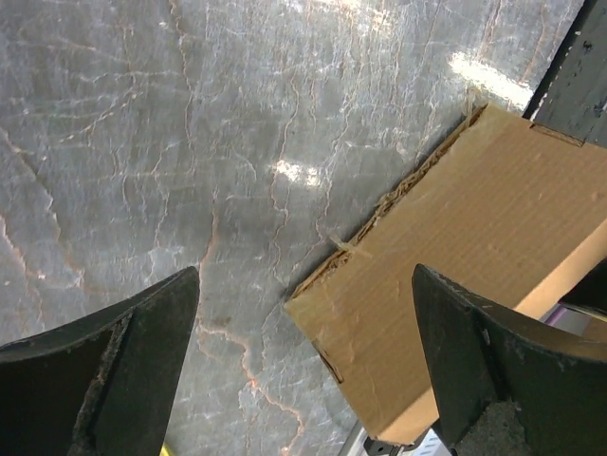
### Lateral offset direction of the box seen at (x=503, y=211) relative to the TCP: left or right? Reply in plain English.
Right, no doubt.

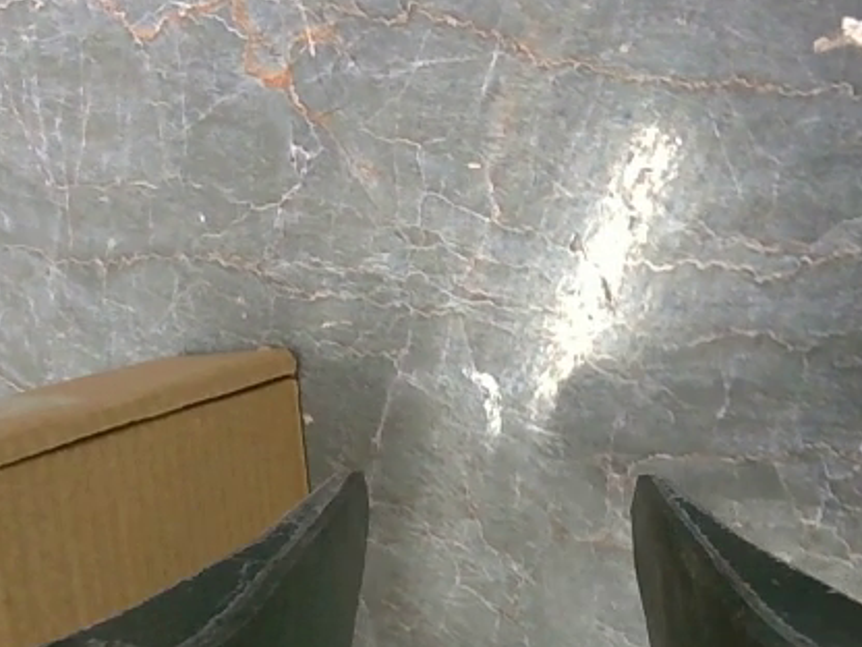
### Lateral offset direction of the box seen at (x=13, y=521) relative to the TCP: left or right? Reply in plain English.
Left, no doubt.

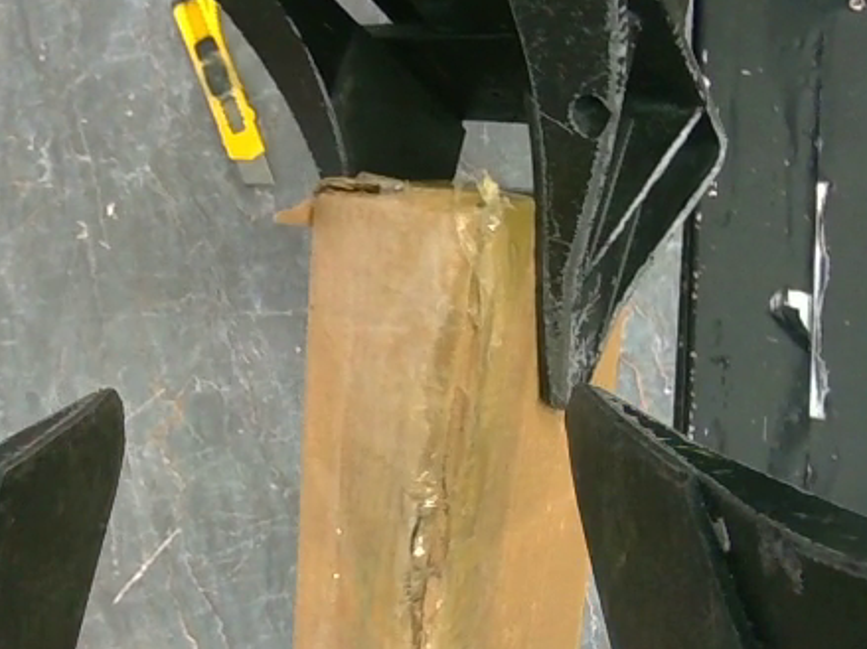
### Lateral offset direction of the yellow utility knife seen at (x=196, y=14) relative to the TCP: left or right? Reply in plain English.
Left, no doubt.

